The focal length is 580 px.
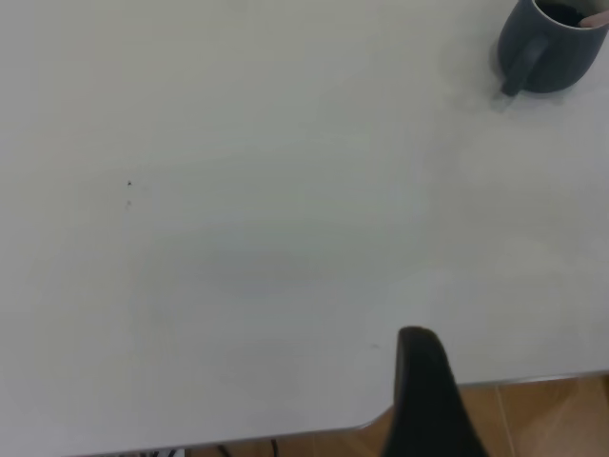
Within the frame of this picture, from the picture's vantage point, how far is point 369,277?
1.649 ft

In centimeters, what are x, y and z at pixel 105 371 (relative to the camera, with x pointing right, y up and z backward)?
(-16.2, -10.7, -46.3)

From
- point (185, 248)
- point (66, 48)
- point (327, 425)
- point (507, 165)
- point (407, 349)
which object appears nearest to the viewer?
point (407, 349)

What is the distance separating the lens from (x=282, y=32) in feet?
2.038

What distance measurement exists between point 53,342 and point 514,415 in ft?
4.017

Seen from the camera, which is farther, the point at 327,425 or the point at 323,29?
the point at 323,29

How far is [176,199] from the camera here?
20.90 inches

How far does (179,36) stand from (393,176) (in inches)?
10.74

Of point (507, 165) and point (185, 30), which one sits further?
point (185, 30)

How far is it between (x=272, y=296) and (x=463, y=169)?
0.718 feet

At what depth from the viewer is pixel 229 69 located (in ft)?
1.961

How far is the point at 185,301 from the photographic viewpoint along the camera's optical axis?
48.9cm

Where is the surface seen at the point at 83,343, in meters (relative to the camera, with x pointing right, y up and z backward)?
(-0.183, -0.087, -0.472)

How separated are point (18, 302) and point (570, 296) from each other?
1.514ft

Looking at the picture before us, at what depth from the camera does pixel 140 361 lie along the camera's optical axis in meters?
0.467

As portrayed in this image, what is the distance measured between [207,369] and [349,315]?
0.404 feet

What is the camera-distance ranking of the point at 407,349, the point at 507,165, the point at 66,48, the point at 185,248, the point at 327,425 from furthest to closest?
1. the point at 66,48
2. the point at 507,165
3. the point at 185,248
4. the point at 327,425
5. the point at 407,349

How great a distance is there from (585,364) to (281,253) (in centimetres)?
26.5

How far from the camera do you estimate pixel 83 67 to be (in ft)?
1.948

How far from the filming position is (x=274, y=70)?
59.9 centimetres

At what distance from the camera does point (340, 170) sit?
0.549 meters

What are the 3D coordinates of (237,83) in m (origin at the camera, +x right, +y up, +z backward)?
(-0.074, 0.154, -0.591)
